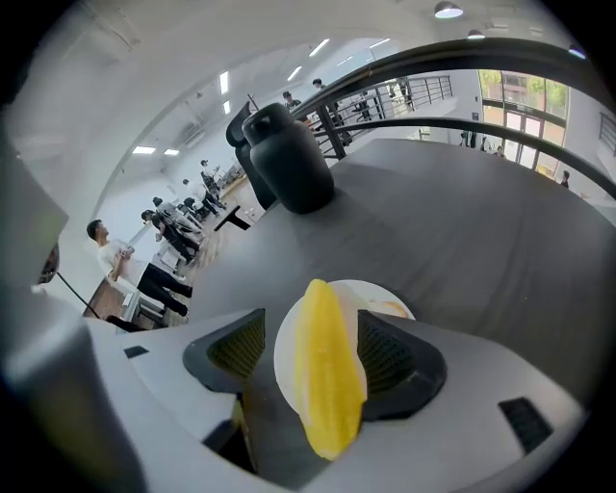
[request] Which of the point at 389,296 and the point at 298,309 is the camera farther from?
[reply] the point at 298,309
[request] Which of the point at 273,221 and the point at 427,267 is the camera farther from?
[reply] the point at 273,221
[request] Which of the point at 361,179 and the point at 285,301 is the camera farther from?
[reply] the point at 361,179
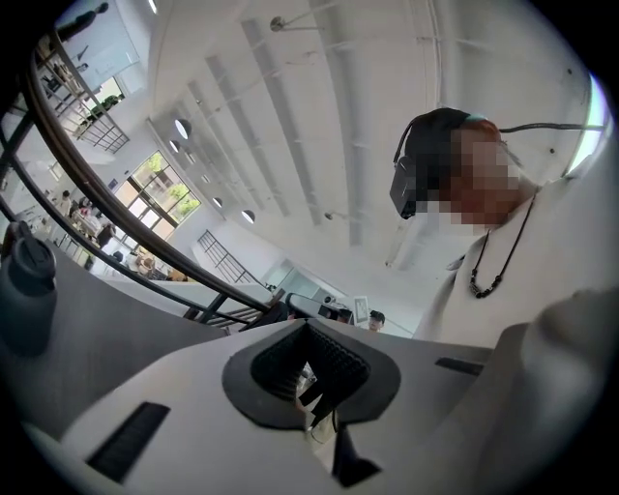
[request] Which of the point at 365,306 and the point at 342,113 is the camera farther from?
[reply] the point at 342,113
[request] Which of the point at 246,378 and the point at 258,155 is the camera farther from?
[reply] the point at 258,155
[request] Which of the point at 188,341 and the point at 227,151 is the camera farther from?
[reply] the point at 227,151
